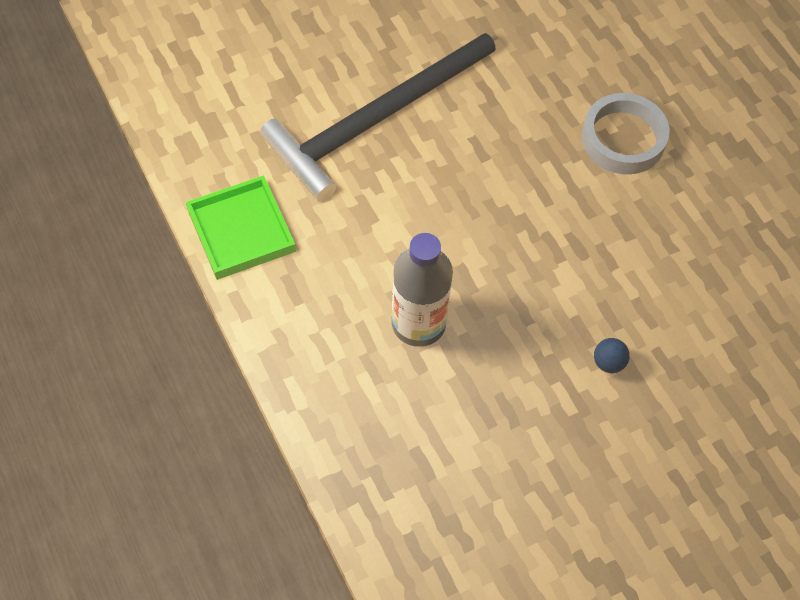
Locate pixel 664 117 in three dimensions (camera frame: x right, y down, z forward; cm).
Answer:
(30.3, -20.9, 145.6)

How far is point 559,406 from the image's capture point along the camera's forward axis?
4.307ft

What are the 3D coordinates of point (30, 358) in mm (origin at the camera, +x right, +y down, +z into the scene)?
(-680, 108, 2339)

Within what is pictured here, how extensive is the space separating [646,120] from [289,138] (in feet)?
1.363

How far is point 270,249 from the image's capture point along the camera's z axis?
4.497ft

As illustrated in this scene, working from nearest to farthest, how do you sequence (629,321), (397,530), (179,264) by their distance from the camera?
(397,530), (629,321), (179,264)

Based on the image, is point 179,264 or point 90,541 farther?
point 179,264

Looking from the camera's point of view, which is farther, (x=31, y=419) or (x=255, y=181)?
(x=31, y=419)

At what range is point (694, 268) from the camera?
1393 mm

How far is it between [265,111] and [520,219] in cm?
32.4

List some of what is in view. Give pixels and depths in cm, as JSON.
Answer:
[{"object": "tray", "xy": [240, 227], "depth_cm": 139.9}]

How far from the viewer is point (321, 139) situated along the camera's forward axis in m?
1.428

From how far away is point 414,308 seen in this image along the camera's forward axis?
49.78 inches

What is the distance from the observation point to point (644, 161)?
1429 mm

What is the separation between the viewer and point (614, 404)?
4.315 ft

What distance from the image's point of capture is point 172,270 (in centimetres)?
243.1

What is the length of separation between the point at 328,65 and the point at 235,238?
25.9 centimetres

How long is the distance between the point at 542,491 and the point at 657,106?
0.483 meters
